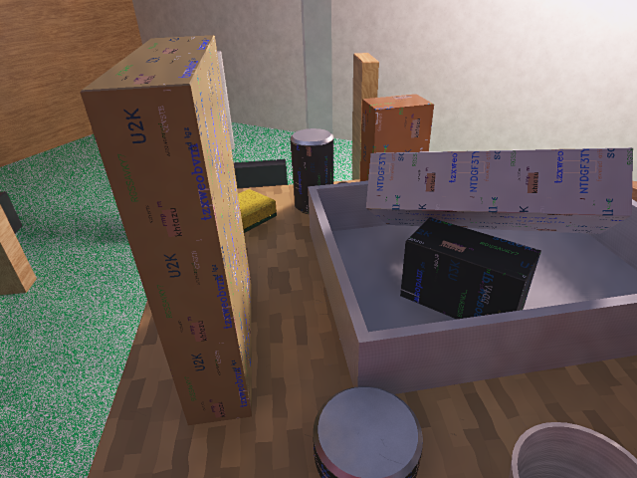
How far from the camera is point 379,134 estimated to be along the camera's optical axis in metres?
0.649

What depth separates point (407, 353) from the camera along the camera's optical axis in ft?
1.210

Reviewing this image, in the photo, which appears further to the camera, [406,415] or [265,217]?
[265,217]

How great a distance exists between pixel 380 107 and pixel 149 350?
0.456 m

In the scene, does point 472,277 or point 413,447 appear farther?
point 472,277

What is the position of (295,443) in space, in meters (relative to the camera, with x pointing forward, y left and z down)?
(0.359, 0.020, 0.172)

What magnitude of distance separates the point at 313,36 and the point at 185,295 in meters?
1.719

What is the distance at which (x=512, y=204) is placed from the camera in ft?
1.426

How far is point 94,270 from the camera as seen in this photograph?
200.3cm

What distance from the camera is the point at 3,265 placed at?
1.785 metres

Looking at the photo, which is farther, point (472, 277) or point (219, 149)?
point (472, 277)

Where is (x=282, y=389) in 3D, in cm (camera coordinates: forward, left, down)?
(40.5, 3.5, 14.3)

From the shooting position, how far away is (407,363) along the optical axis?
1.235ft

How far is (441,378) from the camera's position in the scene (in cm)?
39.6

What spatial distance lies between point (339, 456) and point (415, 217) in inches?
11.57

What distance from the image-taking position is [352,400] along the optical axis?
1.154ft

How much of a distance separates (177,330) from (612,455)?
29.2 cm

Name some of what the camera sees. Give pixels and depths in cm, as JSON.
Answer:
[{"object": "can", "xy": [366, 436], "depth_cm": 32.5}, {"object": "box", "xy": [181, 214], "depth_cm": 26.5}]
